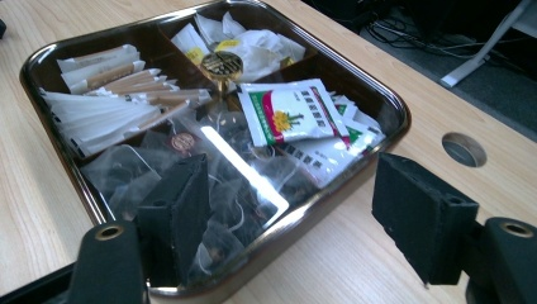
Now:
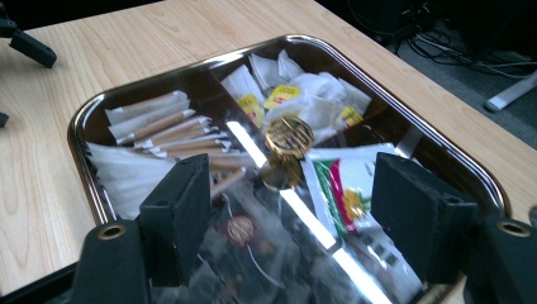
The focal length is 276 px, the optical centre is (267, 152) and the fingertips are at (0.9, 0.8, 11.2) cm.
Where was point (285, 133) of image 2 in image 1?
[219, 63]
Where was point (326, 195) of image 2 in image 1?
[258, 116]
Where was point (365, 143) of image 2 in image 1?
[296, 79]
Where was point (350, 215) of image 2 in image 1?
[278, 129]
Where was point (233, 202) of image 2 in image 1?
[178, 124]
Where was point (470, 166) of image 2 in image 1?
[381, 90]
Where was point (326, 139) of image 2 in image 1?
[262, 78]
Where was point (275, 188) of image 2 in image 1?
[216, 114]
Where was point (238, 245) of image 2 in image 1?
[181, 152]
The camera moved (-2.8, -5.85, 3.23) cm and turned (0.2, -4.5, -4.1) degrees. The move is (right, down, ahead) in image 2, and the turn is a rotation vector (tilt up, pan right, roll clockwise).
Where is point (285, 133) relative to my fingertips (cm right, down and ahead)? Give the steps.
Match in image 1: (219, 63)
Lens distortion: small
Without the rotation = (219, 63) rotated by (-0.2, 4.5, 4.1) degrees = (247, 63)
Disparity in y = 63 - 133 = -70 px
Pixels from centre = 63 - 152 = -89 px
Depth = (focal length * move down - pixels from centre * move ahead) / disparity = (276 * (-5.85) - (-89) * 3.23) / (-70) = (-1614.6 - (-287.47)) / (-70) = -1327.13 / (-70) = 19.0 cm
Right of the camera = (x - centre x) * depth / focal length = (285 - 267) * 19.0 / 276 = 1.2 cm
Down from the camera = (y - centre y) * depth / focal length = (133 - 152) * 19.0 / 276 = -1.3 cm
From the fingertips = (right, down, depth) - fingertips = (1.2, -1.3, 19.0) - (0.9, 0.8, 11.2) = (0.3, -2.1, 7.8) cm
Between the fingers? no
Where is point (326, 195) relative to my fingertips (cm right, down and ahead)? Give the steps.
Match in image 1: (258, 116)
Lens distortion: small
Without the rotation = (258, 116) rotated by (-0.2, 4.5, 4.1) degrees = (282, 117)
Disparity in y = 117 - 195 = -78 px
Pixels from centre = 117 - 152 = -35 px
Depth = (focal length * move down - pixels from centre * move ahead) / disparity = (276 * (-5.85) - (-35) * 3.23) / (-78) = (-1614.6 - (-113.05)) / (-78) = -1501.55 / (-78) = 19.3 cm
Right of the camera = (x - centre x) * depth / focal length = (326 - 267) * 19.3 / 276 = 4.1 cm
Down from the camera = (y - centre y) * depth / focal length = (195 - 152) * 19.3 / 276 = 3.0 cm
From the fingertips = (right, down, depth) - fingertips = (4.1, 3.0, 19.3) - (0.9, 0.8, 11.2) = (3.2, 2.2, 8.1) cm
Between the fingers? no
